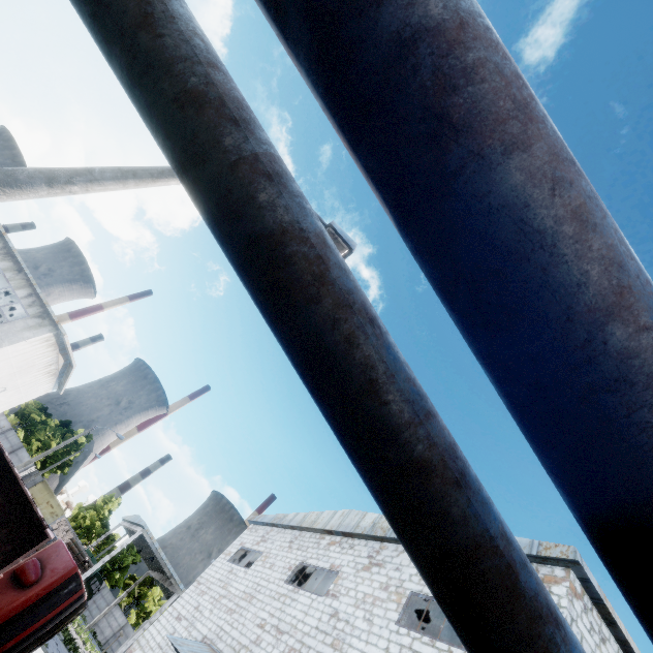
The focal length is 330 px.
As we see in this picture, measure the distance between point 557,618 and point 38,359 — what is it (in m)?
31.3

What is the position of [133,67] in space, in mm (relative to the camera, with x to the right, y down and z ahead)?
(-1015, -1364, 1733)

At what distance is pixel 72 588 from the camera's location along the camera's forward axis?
1451 cm

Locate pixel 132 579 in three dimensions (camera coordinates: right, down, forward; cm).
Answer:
(-3014, 3929, 5148)

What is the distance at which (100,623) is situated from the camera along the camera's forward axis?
4639cm

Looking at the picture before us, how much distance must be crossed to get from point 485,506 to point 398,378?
831 mm

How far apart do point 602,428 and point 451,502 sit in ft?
3.02

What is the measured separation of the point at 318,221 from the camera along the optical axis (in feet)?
6.11

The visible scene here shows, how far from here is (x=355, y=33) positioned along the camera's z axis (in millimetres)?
1004

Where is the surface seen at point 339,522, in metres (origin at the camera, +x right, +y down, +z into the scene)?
(0.60, 9.10, 15.40)

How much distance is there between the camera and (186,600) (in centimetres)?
1728

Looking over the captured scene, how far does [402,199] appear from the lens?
1127 mm

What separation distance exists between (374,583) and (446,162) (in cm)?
1395

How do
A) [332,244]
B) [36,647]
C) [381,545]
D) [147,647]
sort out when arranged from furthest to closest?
1. [147,647]
2. [36,647]
3. [381,545]
4. [332,244]

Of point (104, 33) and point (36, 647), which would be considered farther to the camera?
point (36, 647)

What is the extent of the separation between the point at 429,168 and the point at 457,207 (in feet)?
0.48

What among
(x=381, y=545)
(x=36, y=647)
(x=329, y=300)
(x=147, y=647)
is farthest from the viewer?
(x=147, y=647)

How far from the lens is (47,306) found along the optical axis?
835 inches

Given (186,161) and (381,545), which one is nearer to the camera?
(186,161)

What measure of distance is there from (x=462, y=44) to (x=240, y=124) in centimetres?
118

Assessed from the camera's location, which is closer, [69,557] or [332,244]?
[332,244]

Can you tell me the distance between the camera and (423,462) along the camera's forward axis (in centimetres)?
167

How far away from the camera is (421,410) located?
68.7 inches
